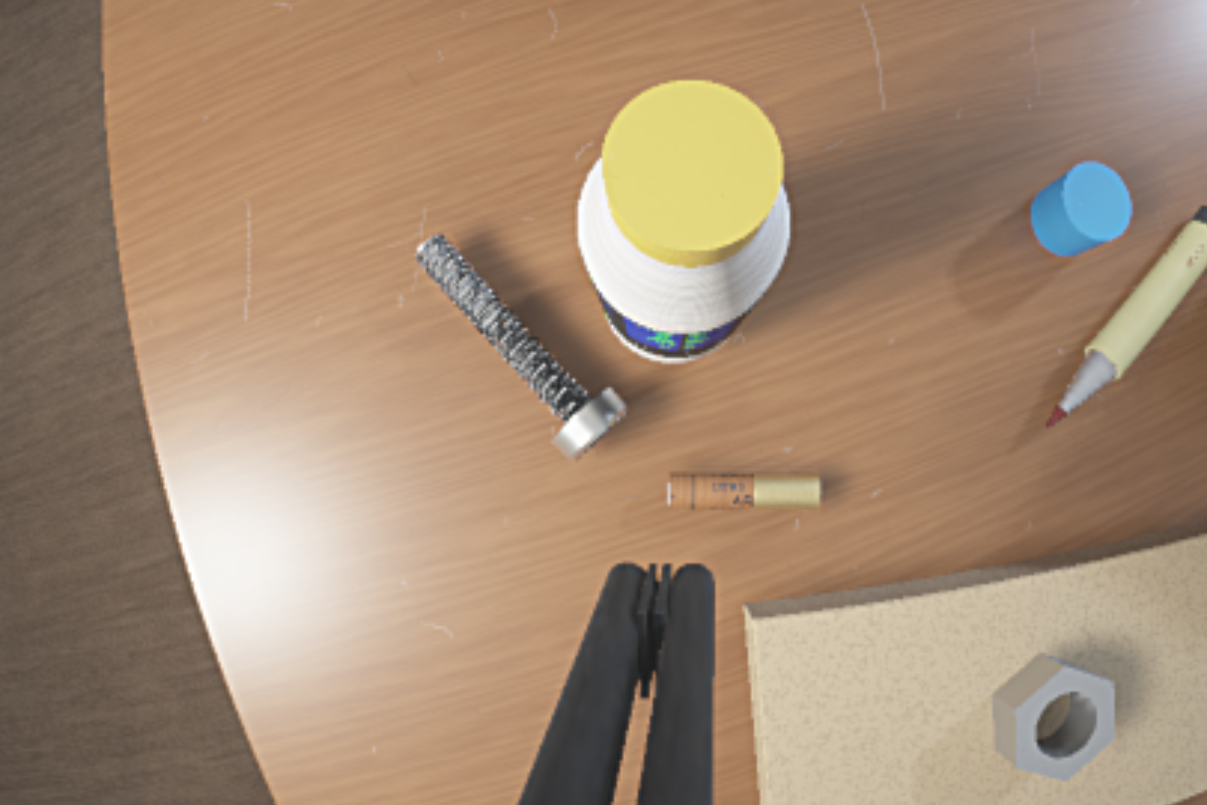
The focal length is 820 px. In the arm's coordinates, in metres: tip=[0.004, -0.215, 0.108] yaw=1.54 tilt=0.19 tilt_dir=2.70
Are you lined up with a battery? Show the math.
Battery: at (743, 493)
Where the gripper would land: (657, 537)
Error right in the image ≈ 0.025 m
Error up in the image ≈ 0.014 m
Image right, in the arm's axes = (cos(yaw), sin(yaw)) = (cos(1.54), sin(1.54)) = (0.031, 1.000)
Image up, in the arm's axes = (-sin(yaw), cos(yaw)) = (-1.000, 0.031)
Move = error right · image right + error up · image up = 0.025 · (0.031, 1.000) + 0.014 · (-1.000, 0.031) = (-0.013, 0.025) m
Target = tip + move = (0.004, -0.215) + (-0.013, 0.025) = (-0.009, -0.190) m
Length of the move = √((-0.013)² + 0.025²) = 0.028 m
Lined up (within 0.02 m)? 0.028 ≥ 0.02, so no
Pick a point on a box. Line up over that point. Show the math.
Box: at (925, 690)
Where the gripper would land: (657, 537)
Error right in the image ≈ 0.075 m
Error up in the image ≈ -0.045 m
Image right, in the arm's axes = (cos(yaw), sin(yaw)) = (cos(1.54), sin(1.54)) = (0.031, 1.000)
Image up, in the arm's axes = (-sin(yaw), cos(yaw)) = (-1.000, 0.031)
Move = error right · image right + error up · image up = 0.075 · (0.031, 1.000) + (-0.045) · (-1.000, 0.031) = (0.047, 0.074) m
Target = tip + move = (0.004, -0.215) + (0.047, 0.074) = (0.051, -0.141) m
Length of the move = √(0.047² + 0.074²) = 0.088 m
Lined up before moving (within 0.02 m)? 0.088 ≥ 0.02, so no
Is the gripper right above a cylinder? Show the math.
Cylinder: at (1080, 210)
Where the gripper would land: (657, 537)
Error right in the image ≈ 0.130 m
Error up in the image ≈ 0.097 m
Image right, in the arm's axes = (cos(yaw), sin(yaw)) = (cos(1.54), sin(1.54)) = (0.031, 1.000)
Image up, in the arm's axes = (-sin(yaw), cos(yaw)) = (-1.000, 0.031)
Move = error right · image right + error up · image up = 0.130 · (0.031, 1.000) + 0.097 · (-1.000, 0.031) = (-0.093, 0.133) m
Target = tip + move = (0.004, -0.215) + (-0.093, 0.133) = (-0.089, -0.082) m
Length of the move = √((-0.093)² + 0.133²) = 0.162 m
Lined up (within 0.02 m)? 0.162 ≥ 0.02, so no
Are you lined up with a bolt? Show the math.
Bolt: at (523, 350)
Where the gripper would land: (657, 537)
Error right in the image ≈ -0.038 m
Error up in the image ≈ 0.054 m
Image right, in the arm's axes = (cos(yaw), sin(yaw)) = (cos(1.54), sin(1.54)) = (0.031, 1.000)
Image up, in the arm's axes = (-sin(yaw), cos(yaw)) = (-1.000, 0.031)
Move = error right · image right + error up · image up = -0.038 · (0.031, 1.000) + 0.054 · (-1.000, 0.031) = (-0.055, -0.036) m
Target = tip + move = (0.004, -0.215) + (-0.055, -0.036) = (-0.051, -0.251) m
Length of the move = √((-0.055)² + (-0.036)²) = 0.066 m
Lined up (within 0.02 m)? 0.066 ≥ 0.02, so no
